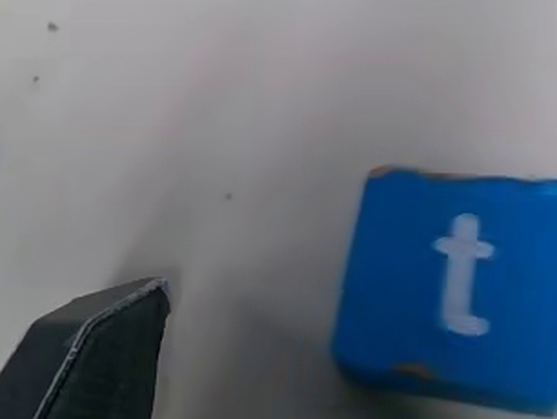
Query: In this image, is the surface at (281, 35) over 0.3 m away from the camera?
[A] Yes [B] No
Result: [B] No
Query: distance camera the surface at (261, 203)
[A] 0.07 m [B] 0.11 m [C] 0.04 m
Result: [B] 0.11 m
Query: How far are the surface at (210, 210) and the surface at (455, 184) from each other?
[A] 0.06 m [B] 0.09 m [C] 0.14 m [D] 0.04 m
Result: [D] 0.04 m
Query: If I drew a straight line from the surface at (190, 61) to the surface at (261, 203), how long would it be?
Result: 0.03 m
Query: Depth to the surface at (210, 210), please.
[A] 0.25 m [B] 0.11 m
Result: [B] 0.11 m
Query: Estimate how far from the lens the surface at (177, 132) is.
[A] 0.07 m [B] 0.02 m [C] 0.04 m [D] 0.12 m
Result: [D] 0.12 m
